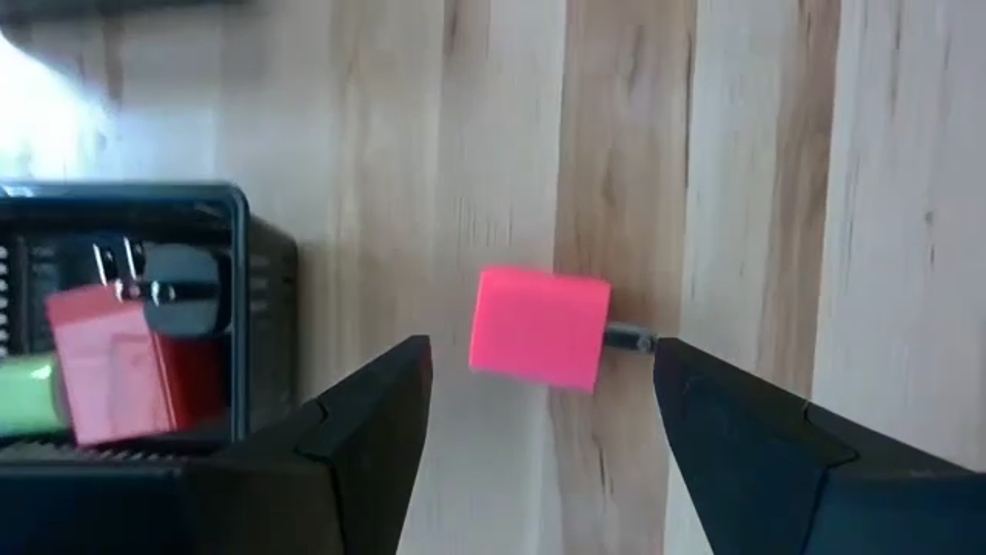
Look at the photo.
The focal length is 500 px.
Direction to move the gripper sideways, toward the green charger block at (33, 410): left.
The side of the image the pink block at (539, 322) must move toward to reach the green charger block at (33, 410) is the left.
For the green charger block at (33, 410) versus the pink block at (539, 322) in the camera frame, the vertical direction is down.
